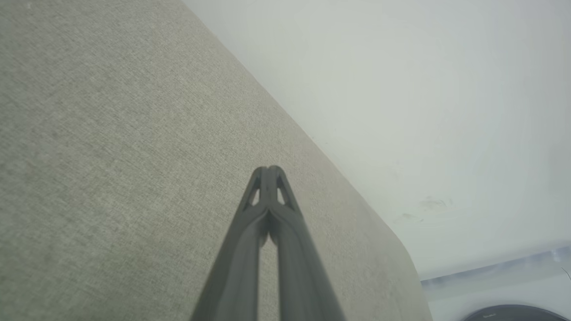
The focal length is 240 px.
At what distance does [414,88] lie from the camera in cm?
59.5

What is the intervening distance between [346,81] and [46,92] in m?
0.568

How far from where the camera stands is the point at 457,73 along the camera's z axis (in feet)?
1.849

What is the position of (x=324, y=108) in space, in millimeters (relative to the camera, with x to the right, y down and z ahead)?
(104, -141, 647)

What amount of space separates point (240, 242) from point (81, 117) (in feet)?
0.539

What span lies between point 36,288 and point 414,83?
695 mm

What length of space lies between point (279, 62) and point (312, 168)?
1.049 feet

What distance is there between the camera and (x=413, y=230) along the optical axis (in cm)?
91.9

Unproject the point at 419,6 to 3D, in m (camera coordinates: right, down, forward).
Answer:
(0.277, -0.320, 0.488)

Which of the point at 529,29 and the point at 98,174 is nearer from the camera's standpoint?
the point at 98,174

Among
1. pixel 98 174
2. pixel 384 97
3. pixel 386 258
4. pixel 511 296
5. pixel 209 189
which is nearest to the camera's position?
pixel 98 174

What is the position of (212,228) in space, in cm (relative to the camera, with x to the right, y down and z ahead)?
(-6.0, 5.5, 19.5)

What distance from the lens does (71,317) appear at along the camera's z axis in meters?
0.113

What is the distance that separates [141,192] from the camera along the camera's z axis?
0.541 feet

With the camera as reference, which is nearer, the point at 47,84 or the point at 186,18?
the point at 47,84

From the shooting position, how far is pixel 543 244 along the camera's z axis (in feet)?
2.920

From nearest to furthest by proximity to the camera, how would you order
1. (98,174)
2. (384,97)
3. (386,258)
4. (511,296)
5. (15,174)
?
(15,174) < (98,174) < (386,258) < (384,97) < (511,296)

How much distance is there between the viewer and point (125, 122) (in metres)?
0.180

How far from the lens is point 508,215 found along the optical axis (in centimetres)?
82.3

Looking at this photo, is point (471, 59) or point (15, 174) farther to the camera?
point (471, 59)

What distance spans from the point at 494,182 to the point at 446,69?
431 mm

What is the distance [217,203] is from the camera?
210mm

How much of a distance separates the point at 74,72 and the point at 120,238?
0.127 meters
